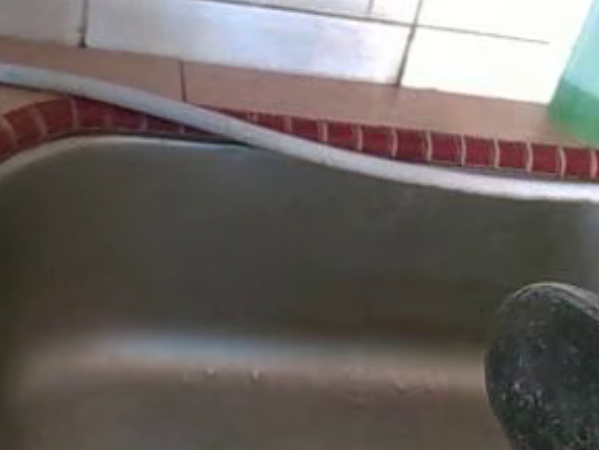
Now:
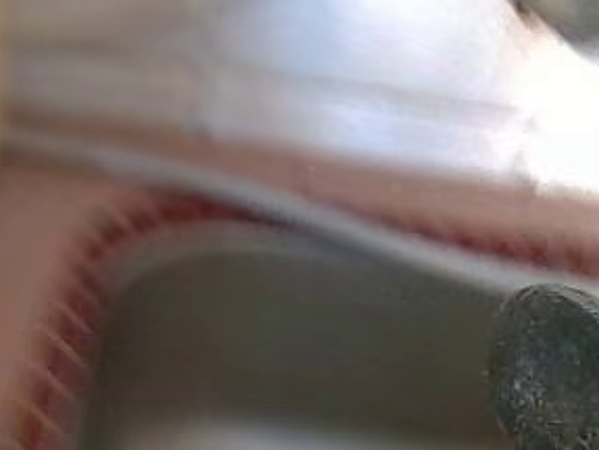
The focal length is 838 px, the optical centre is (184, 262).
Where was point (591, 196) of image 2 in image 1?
[460, 94]
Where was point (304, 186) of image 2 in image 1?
[187, 90]
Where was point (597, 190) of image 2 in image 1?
[466, 89]
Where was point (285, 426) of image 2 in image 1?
[182, 329]
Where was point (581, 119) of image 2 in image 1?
[448, 20]
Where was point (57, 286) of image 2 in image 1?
out of view
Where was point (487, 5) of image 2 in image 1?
out of view
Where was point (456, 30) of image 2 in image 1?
out of view
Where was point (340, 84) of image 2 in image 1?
out of view
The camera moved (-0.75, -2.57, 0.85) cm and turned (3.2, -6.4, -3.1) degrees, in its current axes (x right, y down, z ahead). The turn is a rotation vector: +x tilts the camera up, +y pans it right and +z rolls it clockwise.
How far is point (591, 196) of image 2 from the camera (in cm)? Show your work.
Same point in image 1: (460, 94)
Lens distortion: small
With the camera's turn undone = (460, 94) rotated by (-3.2, 6.4, 3.1) degrees = (573, 154)
Shift in y = 154 - 196 = -42 px
Pixels from centre = 154 - 262 = -108 px
Depth = (focal length · move down - pixels from centre · move ahead) / shift = (838 · (-2.57) - (-108) · 0.85) / (-42) = (-2153.66 - (-91.8)) / (-42) = -2061.86 / (-42) = 49.1 cm
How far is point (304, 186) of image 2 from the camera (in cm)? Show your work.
Same point in image 1: (187, 90)
Lens distortion: small
With the camera's turn undone = (187, 90) rotated by (-3.2, 6.4, 3.1) degrees = (289, 140)
Shift in y = 140 - 186 = -46 px
Pixels from centre = 140 - 262 = -122 px
Depth = (focal length · move down - pixels from centre · move ahead) / shift = (838 · (-2.57) - (-122) · 0.85) / (-46) = (-2153.66 - (-103.7)) / (-46) = -2049.96 / (-46) = 44.6 cm
